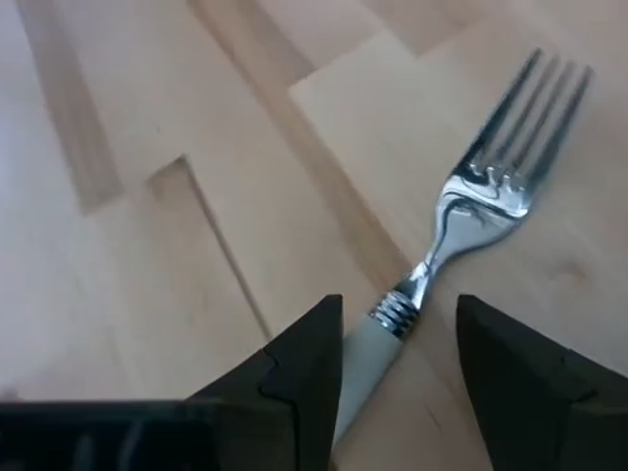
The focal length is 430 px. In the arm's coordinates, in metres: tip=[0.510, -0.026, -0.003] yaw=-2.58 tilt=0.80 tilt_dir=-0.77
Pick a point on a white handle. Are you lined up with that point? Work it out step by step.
White handle: at (366, 360)
Spot straight below the gripper: (402, 313)
Error right in the picture ≈ -0.008 m
Error up in the picture ≈ -0.011 m
Picture right, in the arm's axes = (cos(yaw), sin(yaw)) = (cos(-2.58), sin(-2.58)) = (-0.846, -0.533)
Picture up, in the arm's axes = (-sin(yaw), cos(yaw)) = (0.533, -0.846)
Move = error right × picture right + error up × picture up = -0.008 × (-0.846, -0.533) + (-0.011) × (0.533, -0.846) = (0.001, 0.014) m
New position = tip + move = (0.510, -0.026) + (0.001, 0.014) = (0.511, -0.012) m
Length of the move = √(0.001² + 0.014²) = 0.014 m
Lined up (within 0.02 m)? 0.014 < 0.02, so yes
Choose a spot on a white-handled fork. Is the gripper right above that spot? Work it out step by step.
White-handled fork: at (491, 196)
Spot straight below the gripper: (402, 313)
Error right in the picture ≈ 0.026 m
Error up in the picture ≈ 0.030 m
Picture right, in the arm's axes = (cos(yaw), sin(yaw)) = (cos(-2.58), sin(-2.58)) = (-0.846, -0.533)
Picture up, in the arm's axes = (-sin(yaw), cos(yaw)) = (0.533, -0.846)
Move = error right × picture right + error up × picture up = 0.026 × (-0.846, -0.533) + 0.030 × (0.533, -0.846) = (-0.006, -0.039) m
New position = tip + move = (0.510, -0.026) + (-0.006, -0.039) = (0.504, -0.065) m
Length of the move = √((-0.006)² + (-0.039)²) = 0.039 m
Lined up (within 0.02 m)? 0.039 ≥ 0.02, so no
